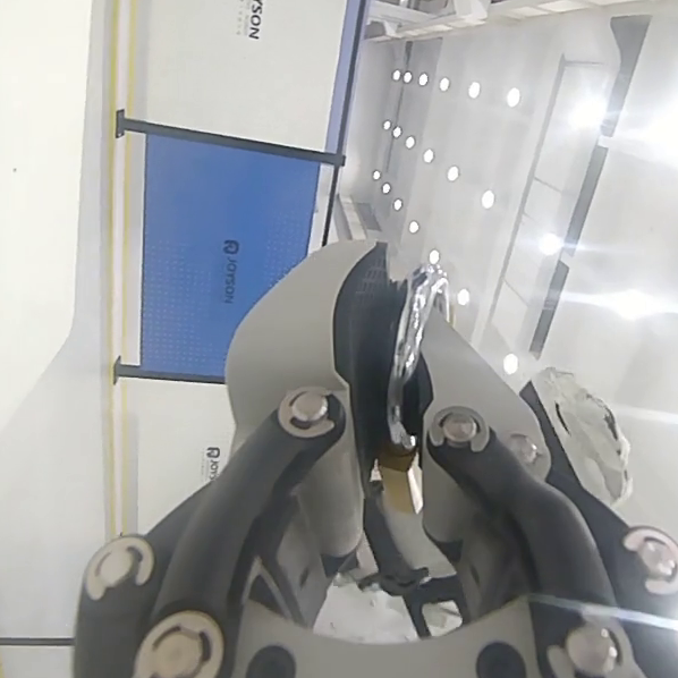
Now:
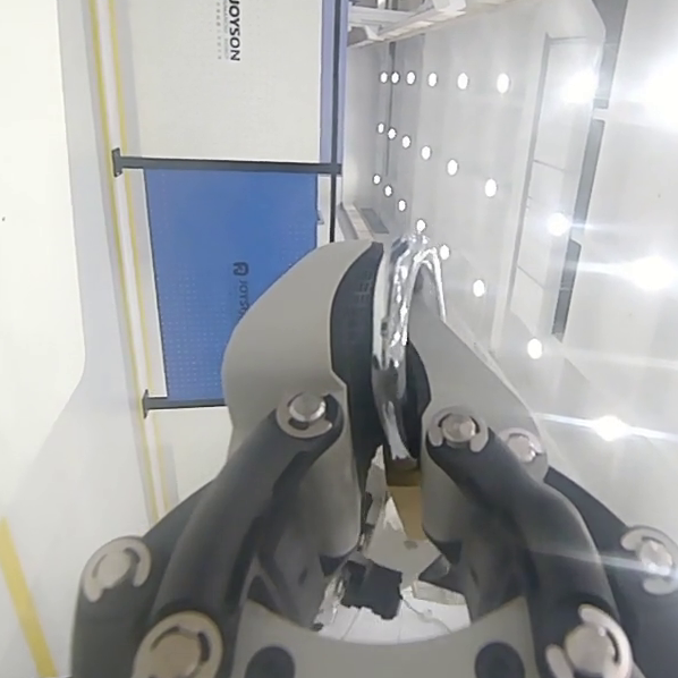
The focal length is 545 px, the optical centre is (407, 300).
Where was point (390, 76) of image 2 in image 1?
[403, 75]
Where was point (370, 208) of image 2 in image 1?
[365, 202]
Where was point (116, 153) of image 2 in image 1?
[120, 114]
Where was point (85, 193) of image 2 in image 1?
[88, 152]
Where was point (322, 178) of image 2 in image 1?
[325, 168]
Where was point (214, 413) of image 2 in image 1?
[186, 388]
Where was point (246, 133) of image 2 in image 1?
[254, 112]
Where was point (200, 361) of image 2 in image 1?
[177, 334]
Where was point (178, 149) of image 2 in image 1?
[183, 118]
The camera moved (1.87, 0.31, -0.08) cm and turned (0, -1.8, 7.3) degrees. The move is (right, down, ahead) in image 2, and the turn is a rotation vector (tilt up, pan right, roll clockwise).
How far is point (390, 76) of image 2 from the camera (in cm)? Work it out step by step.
Same point in image 1: (403, 75)
Lens distortion: small
Corrected for the turn = (403, 75) rotated by (0, 1.8, -7.3) degrees = (392, 76)
Disparity in x = 392 - 390 = 2 px, too small to triangulate
Depth ~ 713.7 cm
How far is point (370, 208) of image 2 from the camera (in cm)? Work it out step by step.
Same point in image 1: (365, 202)
Lens distortion: small
Corrected for the turn = (365, 202) rotated by (0, 1.8, -7.3) degrees = (370, 207)
Disparity in y = 207 - 208 = -1 px, too small to triangulate
Depth ~ 763.8 cm
